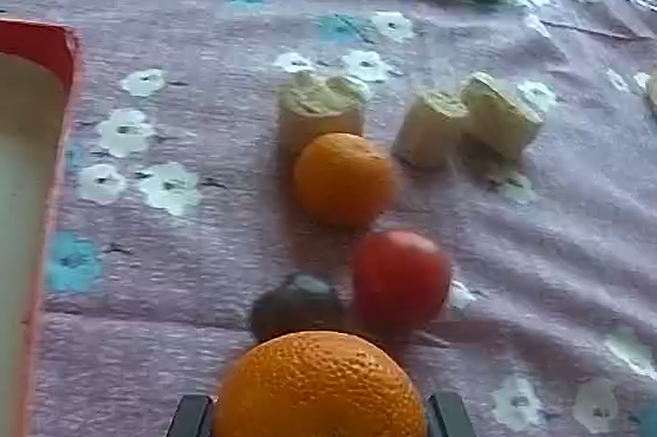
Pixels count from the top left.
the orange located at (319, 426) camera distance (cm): 10.3
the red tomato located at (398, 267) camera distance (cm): 22.4
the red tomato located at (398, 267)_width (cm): 3.1
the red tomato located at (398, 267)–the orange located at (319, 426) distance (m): 0.125
